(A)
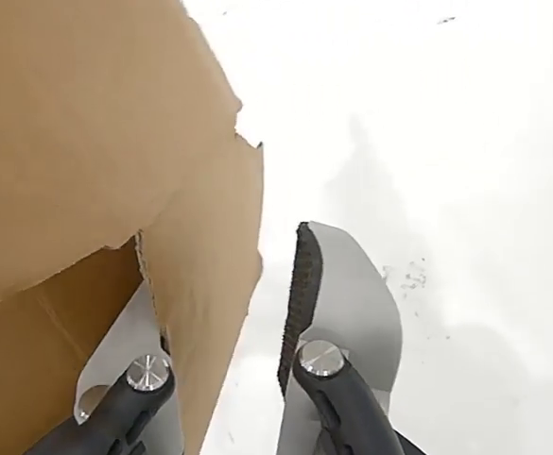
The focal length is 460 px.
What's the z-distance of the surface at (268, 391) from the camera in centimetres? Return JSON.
{"value_cm": 26.2}
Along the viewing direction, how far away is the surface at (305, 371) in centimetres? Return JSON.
{"value_cm": 8.5}
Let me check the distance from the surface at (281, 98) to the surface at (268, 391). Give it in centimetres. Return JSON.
{"value_cm": 20.2}
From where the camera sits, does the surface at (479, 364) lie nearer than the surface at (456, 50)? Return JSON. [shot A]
{"value": true}
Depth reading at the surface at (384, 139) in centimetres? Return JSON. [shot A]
{"value_cm": 28.8}
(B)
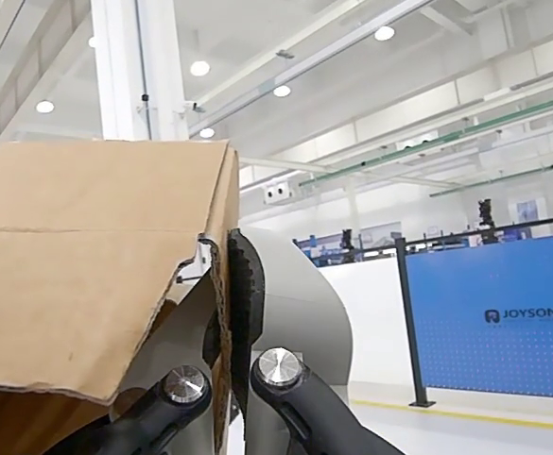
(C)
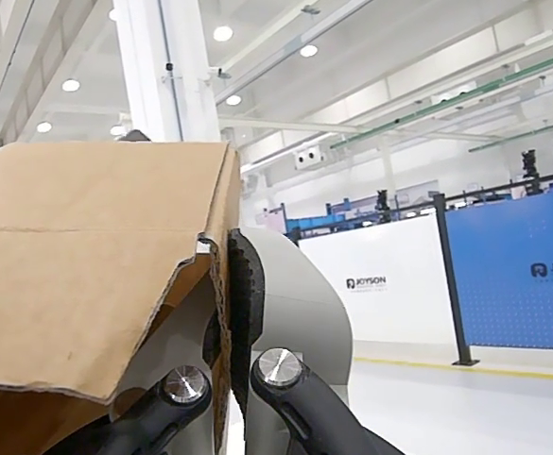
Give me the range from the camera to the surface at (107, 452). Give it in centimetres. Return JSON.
{"value_cm": 7.0}
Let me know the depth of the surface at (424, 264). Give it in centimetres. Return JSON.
{"value_cm": 333.9}
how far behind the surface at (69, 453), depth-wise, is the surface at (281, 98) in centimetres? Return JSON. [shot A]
{"value_cm": 26.5}
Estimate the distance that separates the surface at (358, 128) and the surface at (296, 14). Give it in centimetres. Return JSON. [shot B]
{"value_cm": 167.5}
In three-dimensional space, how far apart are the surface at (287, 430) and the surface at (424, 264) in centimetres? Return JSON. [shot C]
{"value_cm": 341.8}
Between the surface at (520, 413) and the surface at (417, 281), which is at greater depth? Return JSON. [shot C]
{"value": "surface at (417, 281)"}
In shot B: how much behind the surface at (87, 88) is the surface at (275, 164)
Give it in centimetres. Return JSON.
{"value_cm": 96.0}
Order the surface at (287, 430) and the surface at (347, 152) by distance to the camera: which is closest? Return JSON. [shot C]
{"value": "surface at (287, 430)"}
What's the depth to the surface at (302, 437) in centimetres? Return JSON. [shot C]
{"value_cm": 7.8}
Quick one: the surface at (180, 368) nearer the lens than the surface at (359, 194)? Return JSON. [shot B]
{"value": true}
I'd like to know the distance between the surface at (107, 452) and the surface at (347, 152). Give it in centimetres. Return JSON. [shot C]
{"value_cm": 591.1}
